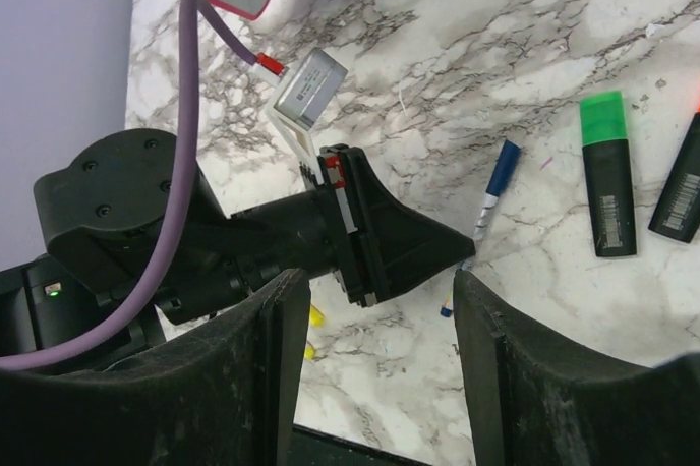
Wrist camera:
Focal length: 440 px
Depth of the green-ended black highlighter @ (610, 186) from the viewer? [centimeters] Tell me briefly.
In this image, the depth of the green-ended black highlighter @ (610, 186) is roughly 27.5 cm.
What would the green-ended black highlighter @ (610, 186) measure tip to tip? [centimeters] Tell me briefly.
The maximum extent of the green-ended black highlighter @ (610, 186) is roughly 10.5 cm.
